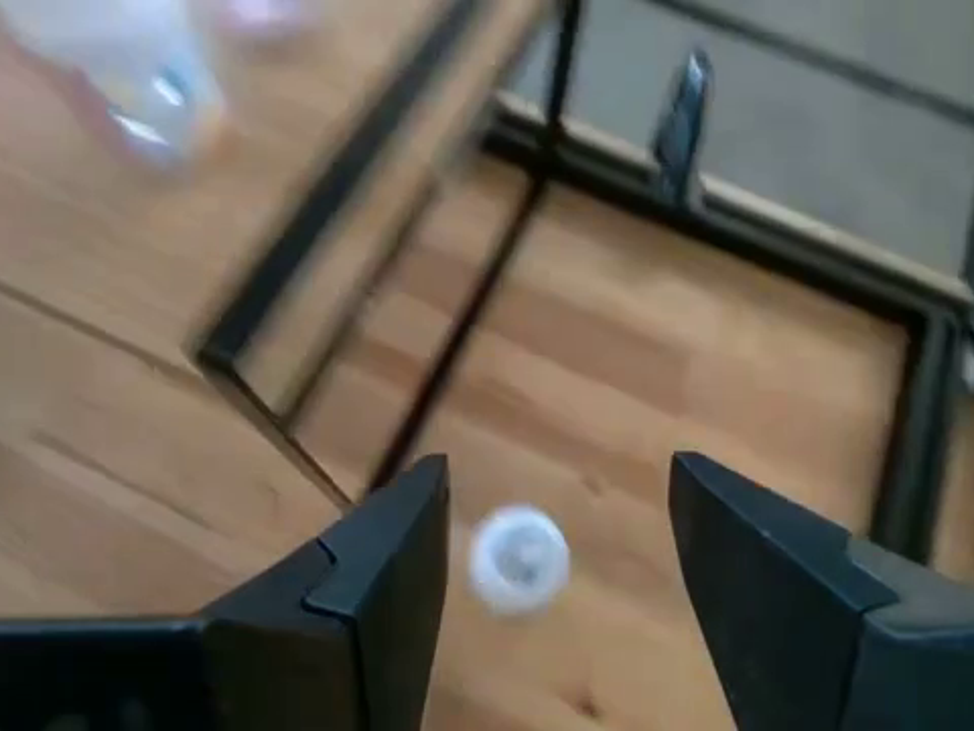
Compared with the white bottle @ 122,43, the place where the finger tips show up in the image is lower.
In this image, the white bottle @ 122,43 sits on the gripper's left.
